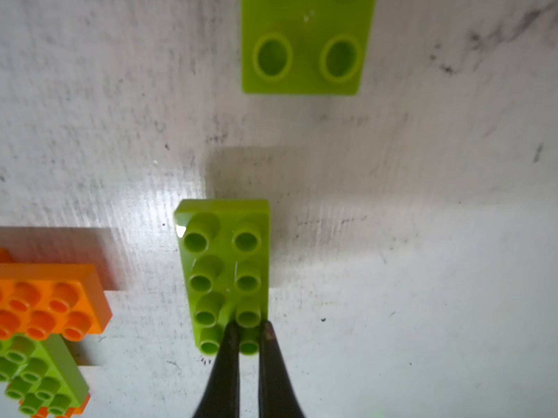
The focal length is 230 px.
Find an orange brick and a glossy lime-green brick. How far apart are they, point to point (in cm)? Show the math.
Orange brick: at (3, 299), depth: about 9.9 cm
Glossy lime-green brick: at (38, 368), depth: about 11.9 cm
Offset in the image plane: about 4.0 cm
Depth offset = 11.9 - 9.9 = 2.0 cm
Total distance = sqrt(offset in the image plane^2 + depth offset^2) = sqrt(4.0^2 + 2.0^2) = 4.5 cm
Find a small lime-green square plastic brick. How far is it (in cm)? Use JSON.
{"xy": [303, 38], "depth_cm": 5.7}
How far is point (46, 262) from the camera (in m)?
0.117
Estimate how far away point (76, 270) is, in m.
0.100
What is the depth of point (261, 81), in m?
0.061
